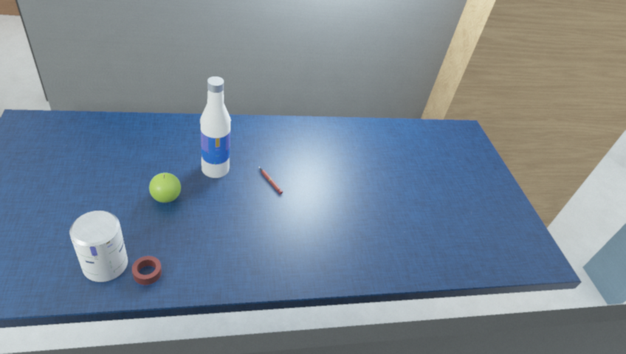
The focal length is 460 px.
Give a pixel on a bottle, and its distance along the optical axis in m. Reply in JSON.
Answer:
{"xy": [215, 131], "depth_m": 0.918}

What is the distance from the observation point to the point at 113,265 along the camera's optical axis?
77.4 cm

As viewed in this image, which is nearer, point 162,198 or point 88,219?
point 88,219

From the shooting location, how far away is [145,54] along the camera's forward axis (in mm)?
1325

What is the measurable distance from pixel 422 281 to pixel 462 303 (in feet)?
3.493

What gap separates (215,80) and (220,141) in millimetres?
132

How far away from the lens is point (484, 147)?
1240mm

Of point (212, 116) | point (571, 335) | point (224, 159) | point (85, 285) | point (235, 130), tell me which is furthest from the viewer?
point (235, 130)

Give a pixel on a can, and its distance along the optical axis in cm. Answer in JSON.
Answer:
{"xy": [99, 245], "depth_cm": 72.3}

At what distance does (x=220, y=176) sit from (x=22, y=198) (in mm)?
383

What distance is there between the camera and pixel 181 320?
1613mm

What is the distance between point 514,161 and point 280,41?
98.7 centimetres

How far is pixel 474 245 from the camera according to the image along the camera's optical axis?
3.219 feet

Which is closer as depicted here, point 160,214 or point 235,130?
point 160,214

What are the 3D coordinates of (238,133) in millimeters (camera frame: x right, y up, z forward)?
(-184, 106, 1126)

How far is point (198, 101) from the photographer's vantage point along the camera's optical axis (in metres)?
1.467

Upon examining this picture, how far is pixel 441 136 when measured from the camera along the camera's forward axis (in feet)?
4.083

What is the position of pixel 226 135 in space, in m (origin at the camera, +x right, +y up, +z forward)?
(-0.178, 0.086, 0.941)

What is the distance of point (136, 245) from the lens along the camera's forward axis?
2.809ft
